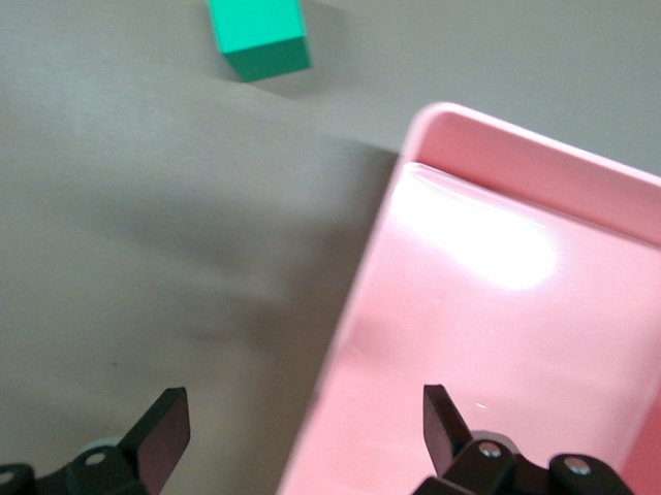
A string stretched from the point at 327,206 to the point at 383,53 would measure 10.9 cm.
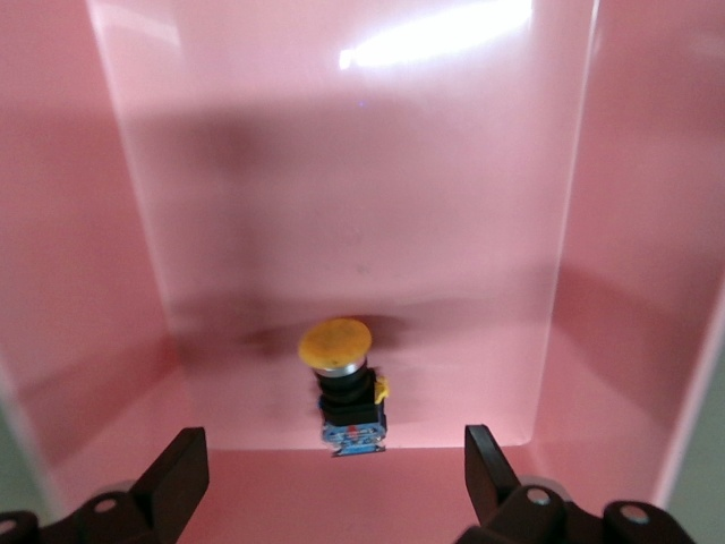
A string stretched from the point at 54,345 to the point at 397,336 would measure 16.4 cm.
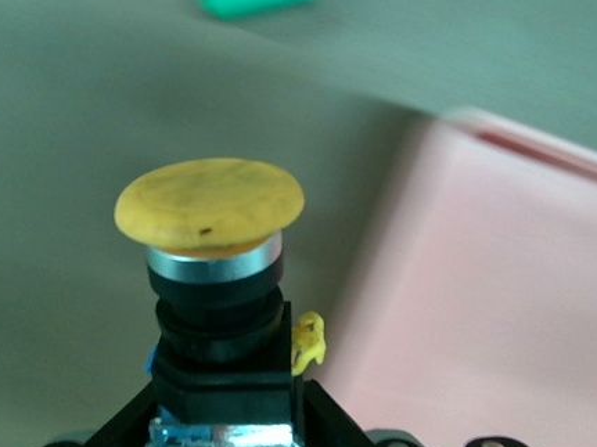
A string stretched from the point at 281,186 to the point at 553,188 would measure 24.5 cm.
